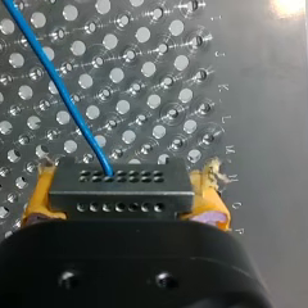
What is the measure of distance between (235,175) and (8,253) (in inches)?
7.97

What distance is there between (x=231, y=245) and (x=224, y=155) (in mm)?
175

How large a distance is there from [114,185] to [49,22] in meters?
0.151

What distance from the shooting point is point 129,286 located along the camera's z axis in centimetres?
7.1

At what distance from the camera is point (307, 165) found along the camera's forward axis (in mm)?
258

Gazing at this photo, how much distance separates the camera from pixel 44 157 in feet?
0.842

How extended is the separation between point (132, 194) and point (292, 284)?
215 millimetres

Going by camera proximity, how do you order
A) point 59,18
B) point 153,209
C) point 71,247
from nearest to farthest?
point 71,247 < point 153,209 < point 59,18

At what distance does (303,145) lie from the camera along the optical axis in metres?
0.254

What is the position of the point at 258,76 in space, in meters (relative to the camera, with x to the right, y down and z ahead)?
(0.063, -0.047, 0.240)

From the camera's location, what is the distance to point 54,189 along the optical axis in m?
0.117

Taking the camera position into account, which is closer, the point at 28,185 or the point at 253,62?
the point at 253,62

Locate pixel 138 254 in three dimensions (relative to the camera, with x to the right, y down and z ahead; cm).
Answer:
(-0.3, 2.0, 7.7)

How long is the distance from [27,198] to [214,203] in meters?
0.179

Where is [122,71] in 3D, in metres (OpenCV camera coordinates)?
(-0.020, -0.052, 0.239)

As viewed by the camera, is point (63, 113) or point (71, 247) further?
point (63, 113)

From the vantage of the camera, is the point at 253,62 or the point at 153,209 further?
the point at 253,62

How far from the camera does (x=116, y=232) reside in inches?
3.26

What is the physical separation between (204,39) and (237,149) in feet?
0.239

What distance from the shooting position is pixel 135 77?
240mm

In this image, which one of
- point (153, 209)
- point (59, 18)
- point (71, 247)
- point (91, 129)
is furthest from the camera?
point (91, 129)

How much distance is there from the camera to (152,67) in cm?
23.8

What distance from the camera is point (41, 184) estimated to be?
0.126m
